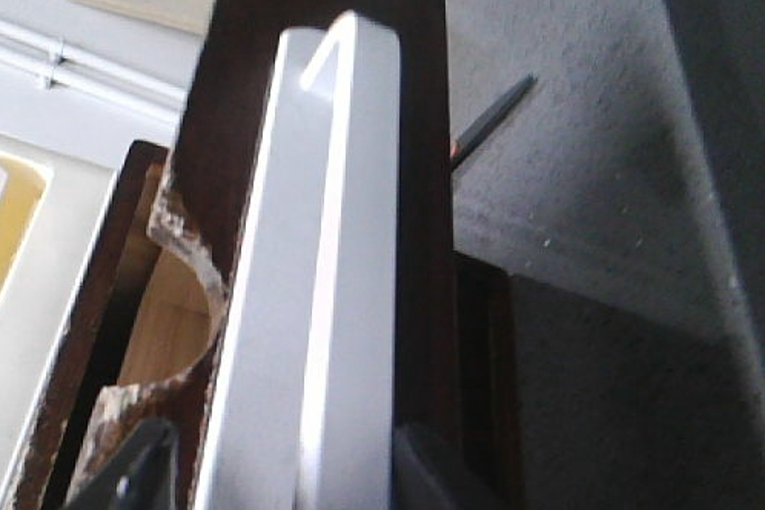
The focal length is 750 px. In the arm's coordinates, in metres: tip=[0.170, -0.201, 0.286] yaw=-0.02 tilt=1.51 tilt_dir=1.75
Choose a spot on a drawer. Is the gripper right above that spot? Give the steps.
Drawer: pixel (303, 307)
Where the gripper would land: (277, 475)
Gap right in the image ≈ 0.020 m
Gap up in the image ≈ 0.017 m
Image right, in the arm's axes = (cos(yaw), sin(yaw)) = (cos(-0.02), sin(-0.02)) = (1.000, -0.020)
Image up, in the arm's axes = (-sin(yaw), cos(yaw)) = (0.020, 1.000)
Move = gap right × image right + gap up × image up = 0.020 × (1.000, -0.020) + 0.017 × (0.020, 1.000) = (0.020, 0.017) m
Target = tip + move = (0.170, -0.201) + (0.020, 0.017) = (0.190, -0.184) m
Distance to move = √(0.020² + 0.017²) = 0.026 m
Lined up (within 0.02 m)? 0.026 ≥ 0.02, so no
